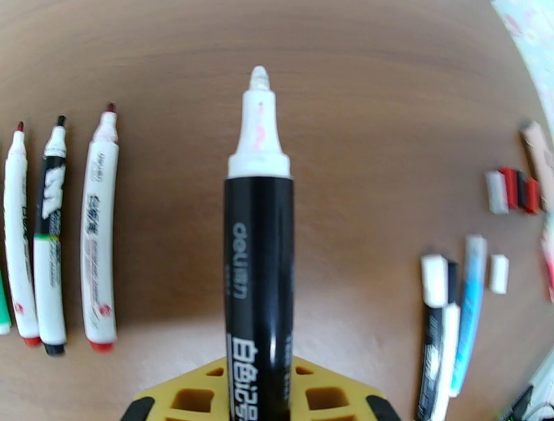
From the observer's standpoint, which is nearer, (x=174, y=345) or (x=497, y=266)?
(x=174, y=345)

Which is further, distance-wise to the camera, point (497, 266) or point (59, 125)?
point (497, 266)

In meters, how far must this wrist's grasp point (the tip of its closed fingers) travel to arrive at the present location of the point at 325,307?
0.075

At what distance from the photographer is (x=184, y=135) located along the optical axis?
0.149 metres

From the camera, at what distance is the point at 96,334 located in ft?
0.383

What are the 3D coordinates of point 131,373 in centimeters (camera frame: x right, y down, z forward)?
(-7.3, 8.6, 13.3)

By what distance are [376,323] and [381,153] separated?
0.108 metres

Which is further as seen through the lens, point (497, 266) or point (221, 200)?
point (497, 266)

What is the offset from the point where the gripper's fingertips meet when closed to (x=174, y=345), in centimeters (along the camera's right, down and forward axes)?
(-5.0, 1.9, 4.9)

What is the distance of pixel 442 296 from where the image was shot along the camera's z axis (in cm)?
16.3

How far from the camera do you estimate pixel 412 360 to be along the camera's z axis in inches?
6.67

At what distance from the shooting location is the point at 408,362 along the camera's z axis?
0.169 m

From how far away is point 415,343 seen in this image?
0.170 metres

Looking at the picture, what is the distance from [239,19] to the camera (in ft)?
0.527

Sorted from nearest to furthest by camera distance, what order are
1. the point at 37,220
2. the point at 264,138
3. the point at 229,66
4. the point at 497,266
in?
the point at 264,138
the point at 37,220
the point at 229,66
the point at 497,266

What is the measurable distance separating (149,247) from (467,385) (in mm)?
293

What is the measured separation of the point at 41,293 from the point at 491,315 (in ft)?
1.117

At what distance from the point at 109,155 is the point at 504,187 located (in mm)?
307

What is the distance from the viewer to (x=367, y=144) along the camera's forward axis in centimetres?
17.2

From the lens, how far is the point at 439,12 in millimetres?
215

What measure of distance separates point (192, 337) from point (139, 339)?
3.0 cm

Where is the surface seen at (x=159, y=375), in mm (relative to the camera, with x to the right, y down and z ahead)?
(-57, 86, 136)

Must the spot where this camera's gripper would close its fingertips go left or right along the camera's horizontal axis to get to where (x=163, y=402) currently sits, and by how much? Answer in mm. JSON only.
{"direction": "left", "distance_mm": 28}

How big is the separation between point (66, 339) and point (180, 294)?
0.078 metres

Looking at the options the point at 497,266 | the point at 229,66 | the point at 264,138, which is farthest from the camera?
the point at 497,266

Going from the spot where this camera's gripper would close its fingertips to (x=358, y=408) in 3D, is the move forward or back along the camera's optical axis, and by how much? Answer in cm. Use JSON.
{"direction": "back", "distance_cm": 3.4}

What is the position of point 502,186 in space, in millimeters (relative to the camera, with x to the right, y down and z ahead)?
(217, -30, 191)
